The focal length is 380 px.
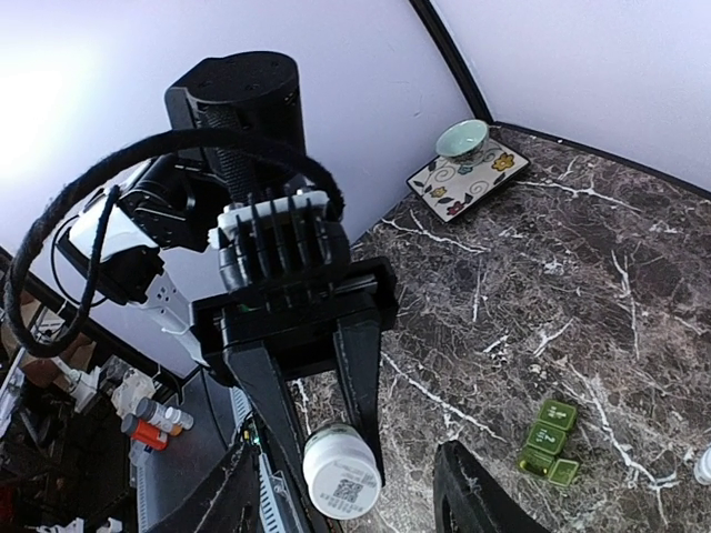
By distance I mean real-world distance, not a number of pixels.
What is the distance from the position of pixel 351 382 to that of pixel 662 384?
393 millimetres

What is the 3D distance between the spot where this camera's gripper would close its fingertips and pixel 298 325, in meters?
0.077

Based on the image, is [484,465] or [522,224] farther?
[522,224]

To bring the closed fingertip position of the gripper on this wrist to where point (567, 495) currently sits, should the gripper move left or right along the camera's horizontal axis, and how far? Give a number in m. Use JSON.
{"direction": "right", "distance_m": 0.236}

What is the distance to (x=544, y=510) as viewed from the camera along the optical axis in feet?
1.022

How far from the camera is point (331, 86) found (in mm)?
713

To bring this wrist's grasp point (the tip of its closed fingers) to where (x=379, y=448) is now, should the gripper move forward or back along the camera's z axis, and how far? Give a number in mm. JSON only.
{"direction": "forward", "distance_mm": 59}

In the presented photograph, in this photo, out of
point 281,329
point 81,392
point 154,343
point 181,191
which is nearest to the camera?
point 281,329

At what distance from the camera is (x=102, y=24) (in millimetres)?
493

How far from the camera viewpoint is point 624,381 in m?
0.342

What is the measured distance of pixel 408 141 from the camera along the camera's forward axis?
827 mm

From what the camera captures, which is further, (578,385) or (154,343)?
(154,343)

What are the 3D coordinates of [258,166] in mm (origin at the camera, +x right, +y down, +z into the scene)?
(-44, -51, 184)

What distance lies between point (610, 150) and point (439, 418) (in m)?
0.555

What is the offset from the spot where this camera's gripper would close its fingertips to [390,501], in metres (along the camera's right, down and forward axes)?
(0.058, 0.246, 0.328)

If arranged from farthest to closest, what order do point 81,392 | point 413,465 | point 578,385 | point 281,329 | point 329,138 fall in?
point 81,392, point 329,138, point 413,465, point 578,385, point 281,329

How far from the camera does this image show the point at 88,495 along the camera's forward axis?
2215 mm

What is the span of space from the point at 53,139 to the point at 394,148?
718mm

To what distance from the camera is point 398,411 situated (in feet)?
1.666

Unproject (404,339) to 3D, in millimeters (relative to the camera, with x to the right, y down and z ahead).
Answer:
(94, 112, 585)

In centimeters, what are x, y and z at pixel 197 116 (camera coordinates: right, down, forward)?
(-7.2, -7.4, 16.7)

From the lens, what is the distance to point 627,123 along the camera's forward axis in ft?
1.564

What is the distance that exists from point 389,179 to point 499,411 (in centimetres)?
57.8

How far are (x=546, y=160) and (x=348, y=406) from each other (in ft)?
2.181

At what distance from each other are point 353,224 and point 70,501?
140.48 inches

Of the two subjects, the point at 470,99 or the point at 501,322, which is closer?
the point at 501,322

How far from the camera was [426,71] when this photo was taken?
770mm
